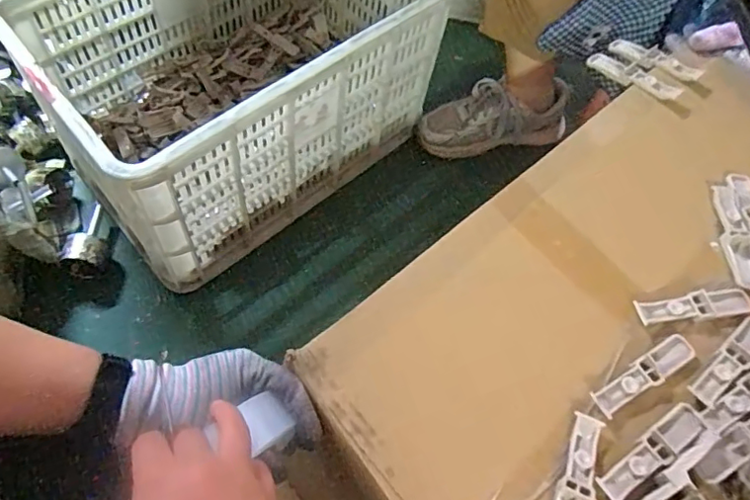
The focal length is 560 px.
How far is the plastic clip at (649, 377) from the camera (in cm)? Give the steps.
Opposite edges: (598, 411), (688, 341)
Actual size ≈ 8.5 cm
Size in pixels = √((688 - 598)² + (411 - 341)²) = 114 px
Distance from the camera = focal length × actual size / size in pixels = 560 × 8.5 / 114 = 41.8 cm
